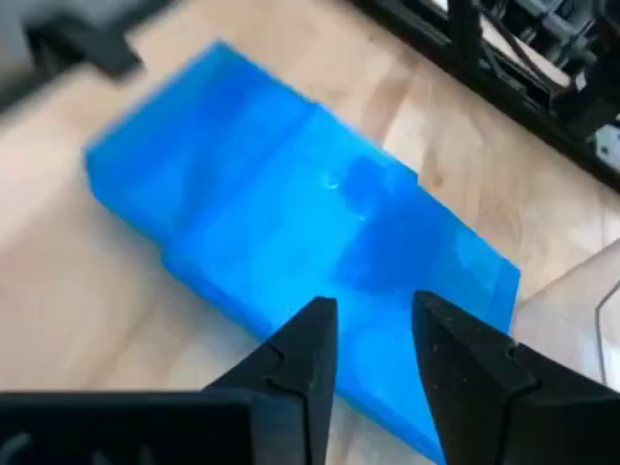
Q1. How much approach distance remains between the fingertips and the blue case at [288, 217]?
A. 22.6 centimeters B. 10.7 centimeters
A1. B.

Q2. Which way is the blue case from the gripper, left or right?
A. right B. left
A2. B.

